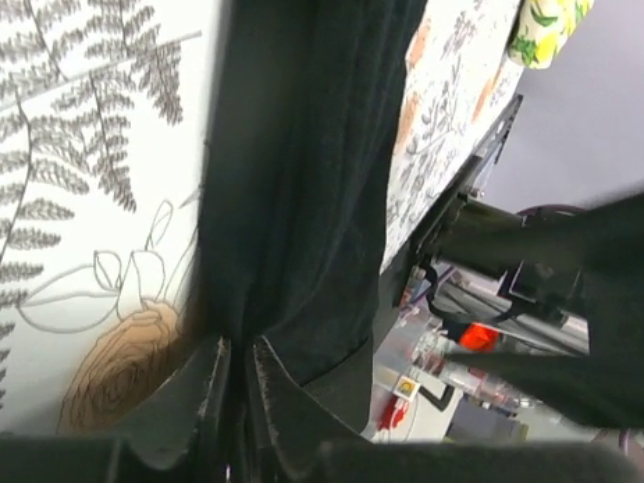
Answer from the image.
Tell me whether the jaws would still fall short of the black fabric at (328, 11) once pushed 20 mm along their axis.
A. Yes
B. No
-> A
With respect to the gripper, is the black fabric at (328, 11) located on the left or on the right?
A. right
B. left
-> A
